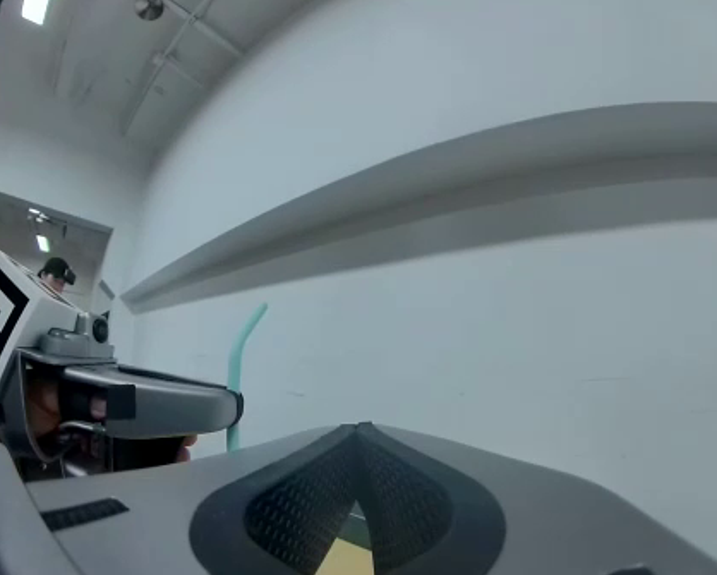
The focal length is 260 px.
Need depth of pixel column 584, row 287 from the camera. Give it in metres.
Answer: about 0.378 m
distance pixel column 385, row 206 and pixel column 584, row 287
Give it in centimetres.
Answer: about 48.0 cm
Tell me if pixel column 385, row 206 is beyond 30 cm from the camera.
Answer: yes
